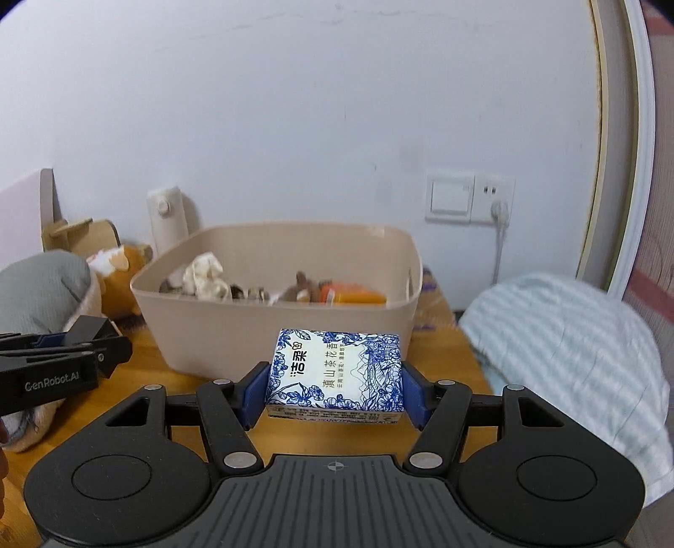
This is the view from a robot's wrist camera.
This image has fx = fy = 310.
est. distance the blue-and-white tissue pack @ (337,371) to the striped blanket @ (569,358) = 34 centimetres.
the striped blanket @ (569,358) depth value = 30 centimetres.
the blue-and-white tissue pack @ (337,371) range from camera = 13 centimetres.
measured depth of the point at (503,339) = 37 centimetres.
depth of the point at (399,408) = 12 centimetres.
